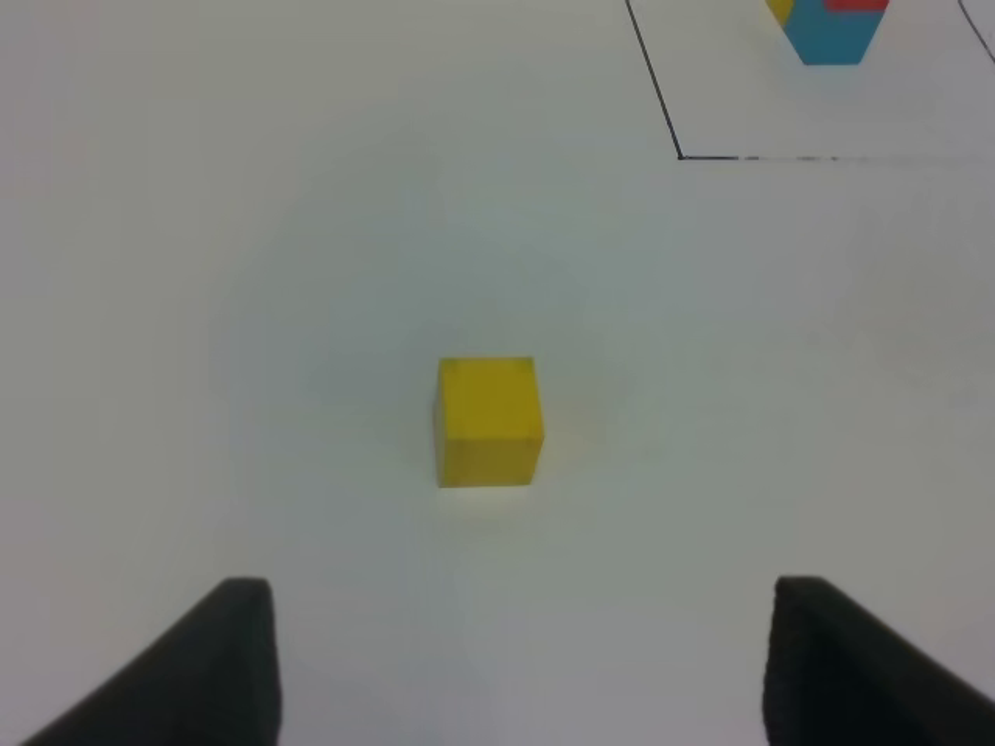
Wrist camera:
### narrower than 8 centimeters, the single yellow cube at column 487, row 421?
yes

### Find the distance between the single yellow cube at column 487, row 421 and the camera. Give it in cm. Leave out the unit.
36.5

